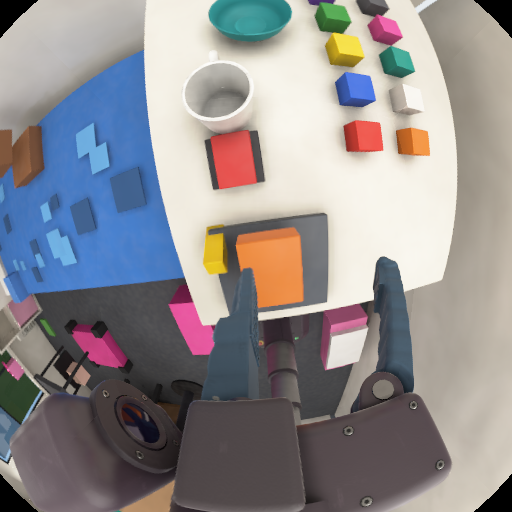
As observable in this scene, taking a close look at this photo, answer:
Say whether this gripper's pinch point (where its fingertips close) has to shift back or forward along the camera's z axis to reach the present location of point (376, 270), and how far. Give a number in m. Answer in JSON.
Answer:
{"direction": "back", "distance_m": 0.035}

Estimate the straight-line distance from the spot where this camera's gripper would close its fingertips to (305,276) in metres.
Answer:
0.16

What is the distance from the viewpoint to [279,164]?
28.4cm

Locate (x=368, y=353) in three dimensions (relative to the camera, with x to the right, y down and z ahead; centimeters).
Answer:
(93.8, 81.3, 137.3)

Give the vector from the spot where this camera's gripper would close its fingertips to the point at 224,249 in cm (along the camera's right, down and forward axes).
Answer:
(-4.6, -3.6, 9.7)

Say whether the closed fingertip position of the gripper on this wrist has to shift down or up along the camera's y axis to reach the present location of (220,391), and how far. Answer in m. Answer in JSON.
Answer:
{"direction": "down", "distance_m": 0.035}

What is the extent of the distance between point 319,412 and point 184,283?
8.673ft

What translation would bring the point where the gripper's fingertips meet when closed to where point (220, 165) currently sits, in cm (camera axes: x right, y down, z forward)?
(-4.9, -15.4, 6.0)

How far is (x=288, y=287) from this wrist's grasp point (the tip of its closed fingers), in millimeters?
83

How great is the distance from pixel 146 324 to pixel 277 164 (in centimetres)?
166.3

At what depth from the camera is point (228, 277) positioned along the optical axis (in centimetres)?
34.0

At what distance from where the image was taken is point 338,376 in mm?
1787

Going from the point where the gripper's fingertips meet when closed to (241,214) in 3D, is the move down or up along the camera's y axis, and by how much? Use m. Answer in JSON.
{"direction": "up", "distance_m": 0.092}

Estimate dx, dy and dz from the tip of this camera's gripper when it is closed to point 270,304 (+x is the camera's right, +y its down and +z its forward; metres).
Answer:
(0.021, 0.042, 0.079)

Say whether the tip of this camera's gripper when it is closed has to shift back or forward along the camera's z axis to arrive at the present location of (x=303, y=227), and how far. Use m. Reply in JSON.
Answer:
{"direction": "forward", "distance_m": 0.104}

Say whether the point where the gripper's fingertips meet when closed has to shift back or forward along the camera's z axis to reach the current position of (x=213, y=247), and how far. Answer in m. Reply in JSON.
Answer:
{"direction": "forward", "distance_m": 0.092}

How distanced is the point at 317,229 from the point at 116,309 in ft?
5.77

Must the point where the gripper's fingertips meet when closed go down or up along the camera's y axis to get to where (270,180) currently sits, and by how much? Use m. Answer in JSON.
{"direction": "up", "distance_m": 0.142}

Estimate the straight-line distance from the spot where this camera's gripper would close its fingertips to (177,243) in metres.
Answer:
0.20

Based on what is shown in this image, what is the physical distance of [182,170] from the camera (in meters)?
0.28
